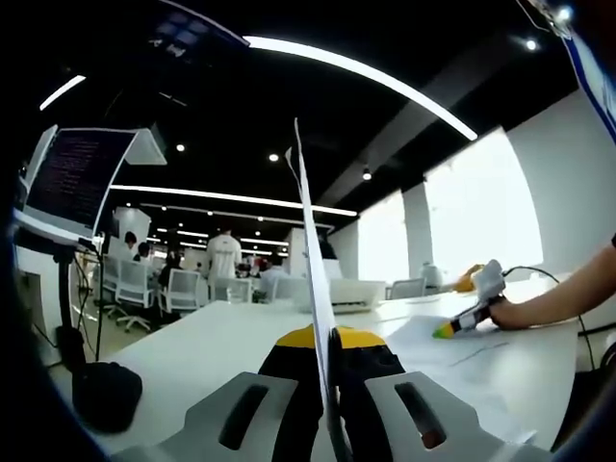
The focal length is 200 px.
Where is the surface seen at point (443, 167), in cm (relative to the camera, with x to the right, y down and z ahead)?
(192.1, -103.5, 286.1)

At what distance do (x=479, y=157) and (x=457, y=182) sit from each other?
1.817 feet

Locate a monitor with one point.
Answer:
[82,173]

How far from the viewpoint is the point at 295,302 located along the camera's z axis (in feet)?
2.769

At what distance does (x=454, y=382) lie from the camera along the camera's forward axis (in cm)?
14.7

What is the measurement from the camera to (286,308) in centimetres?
90.2

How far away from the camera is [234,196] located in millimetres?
3883

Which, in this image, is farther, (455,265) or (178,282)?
(455,265)

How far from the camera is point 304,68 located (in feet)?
5.494

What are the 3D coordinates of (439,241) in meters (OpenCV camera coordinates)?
(1.756, 0.165, 2.839)

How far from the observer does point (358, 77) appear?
1.768 metres

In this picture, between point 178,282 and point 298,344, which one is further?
point 178,282

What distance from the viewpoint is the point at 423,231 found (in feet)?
10.420

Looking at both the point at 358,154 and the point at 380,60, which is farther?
the point at 358,154

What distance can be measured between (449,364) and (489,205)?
2.724 m

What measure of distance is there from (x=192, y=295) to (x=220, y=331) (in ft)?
7.774

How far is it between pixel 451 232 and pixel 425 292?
3.384 ft

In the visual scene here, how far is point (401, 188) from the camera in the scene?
12.491 feet
